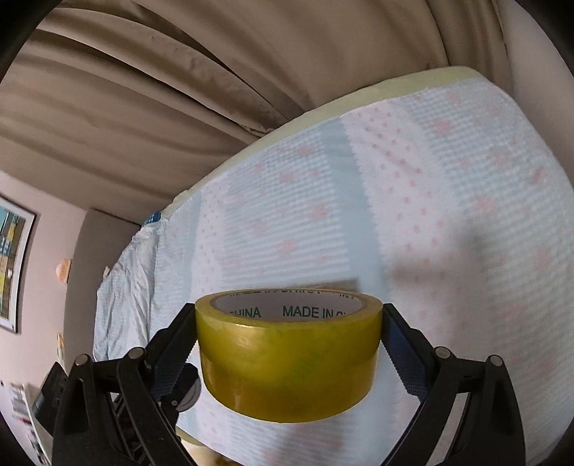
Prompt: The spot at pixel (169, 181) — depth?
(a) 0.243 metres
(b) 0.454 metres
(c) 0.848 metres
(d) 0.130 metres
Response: c

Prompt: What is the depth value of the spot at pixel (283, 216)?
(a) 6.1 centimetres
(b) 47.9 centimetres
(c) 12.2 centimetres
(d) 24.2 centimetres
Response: b

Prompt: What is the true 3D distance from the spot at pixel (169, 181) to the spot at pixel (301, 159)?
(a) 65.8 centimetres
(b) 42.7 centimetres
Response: a

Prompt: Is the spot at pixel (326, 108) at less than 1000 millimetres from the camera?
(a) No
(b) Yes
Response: b

